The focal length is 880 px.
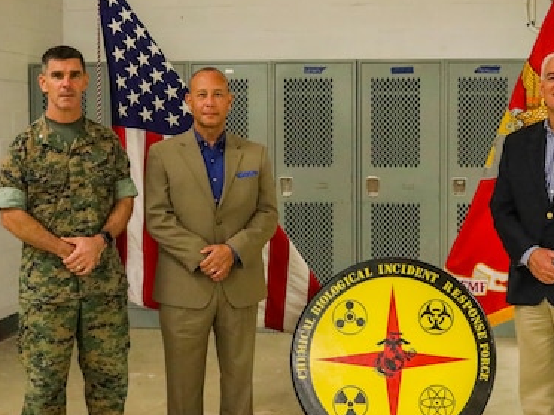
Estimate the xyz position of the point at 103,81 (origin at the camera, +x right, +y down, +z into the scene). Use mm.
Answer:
(-1055, -778, 5549)

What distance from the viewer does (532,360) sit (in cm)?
286

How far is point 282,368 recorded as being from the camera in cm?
476

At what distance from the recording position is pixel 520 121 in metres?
3.81

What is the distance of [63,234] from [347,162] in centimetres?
264

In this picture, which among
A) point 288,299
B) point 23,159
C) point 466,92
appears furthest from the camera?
point 466,92

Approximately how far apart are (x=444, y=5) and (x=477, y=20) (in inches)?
9.1

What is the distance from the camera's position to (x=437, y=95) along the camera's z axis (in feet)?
17.0

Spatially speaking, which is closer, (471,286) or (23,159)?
(23,159)

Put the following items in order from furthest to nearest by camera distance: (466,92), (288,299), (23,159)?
(466,92), (288,299), (23,159)

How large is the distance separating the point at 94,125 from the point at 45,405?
948mm

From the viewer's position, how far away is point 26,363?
303cm

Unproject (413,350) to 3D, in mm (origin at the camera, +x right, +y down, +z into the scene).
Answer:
(527, 553, 3349)

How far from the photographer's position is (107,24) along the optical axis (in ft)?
13.1

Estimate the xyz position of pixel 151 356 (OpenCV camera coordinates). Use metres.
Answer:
(-0.70, 0.84, 5.02)

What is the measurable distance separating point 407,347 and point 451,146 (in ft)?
7.00

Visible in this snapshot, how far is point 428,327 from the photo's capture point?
3361 millimetres

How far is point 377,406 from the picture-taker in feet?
10.8

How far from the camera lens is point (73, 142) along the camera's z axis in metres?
2.98

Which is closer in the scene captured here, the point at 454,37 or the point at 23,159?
the point at 23,159

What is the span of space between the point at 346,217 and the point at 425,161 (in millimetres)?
594

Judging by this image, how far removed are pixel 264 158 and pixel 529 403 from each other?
4.16ft

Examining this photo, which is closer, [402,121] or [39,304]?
[39,304]
